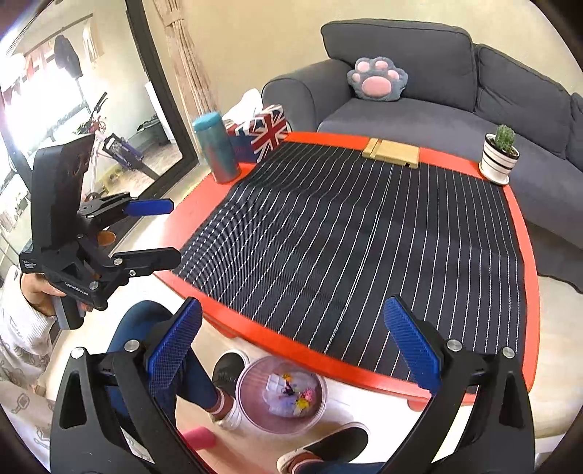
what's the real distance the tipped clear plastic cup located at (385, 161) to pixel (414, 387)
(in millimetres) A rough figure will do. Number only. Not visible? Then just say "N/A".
N/A
